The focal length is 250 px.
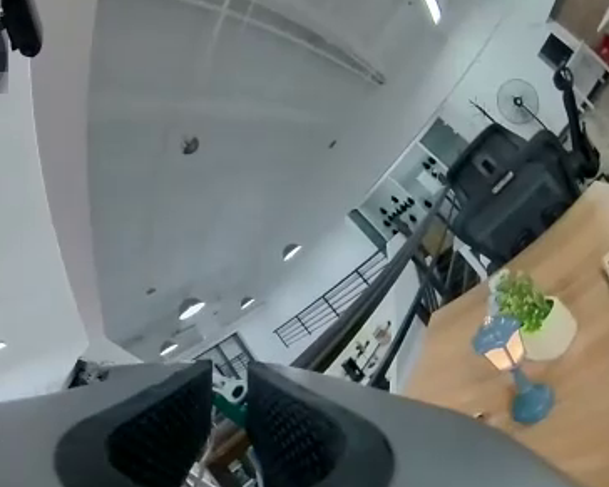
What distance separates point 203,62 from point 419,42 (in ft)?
14.778

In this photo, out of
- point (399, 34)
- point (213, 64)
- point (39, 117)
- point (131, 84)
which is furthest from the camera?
point (399, 34)

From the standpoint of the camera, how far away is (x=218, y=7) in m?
1.628

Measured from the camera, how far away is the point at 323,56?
3.199 m

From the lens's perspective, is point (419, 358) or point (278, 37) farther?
point (278, 37)

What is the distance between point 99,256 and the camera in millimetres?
2850

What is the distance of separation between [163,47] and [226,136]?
1.466 metres

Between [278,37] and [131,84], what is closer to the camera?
[131,84]

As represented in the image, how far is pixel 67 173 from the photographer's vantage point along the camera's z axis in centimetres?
77.5

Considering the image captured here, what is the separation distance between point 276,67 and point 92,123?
2.303 m

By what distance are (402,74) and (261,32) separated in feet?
11.843

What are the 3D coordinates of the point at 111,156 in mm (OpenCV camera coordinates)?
(-2014, -962, 2076)

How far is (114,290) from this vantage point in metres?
3.528

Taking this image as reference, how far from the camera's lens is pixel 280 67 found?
286.9cm

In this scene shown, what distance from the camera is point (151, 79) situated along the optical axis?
1859mm

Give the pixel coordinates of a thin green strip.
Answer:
[230,404]

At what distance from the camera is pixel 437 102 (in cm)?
452.9

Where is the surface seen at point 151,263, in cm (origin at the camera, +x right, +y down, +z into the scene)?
(-258.3, 36.4, 375.0)
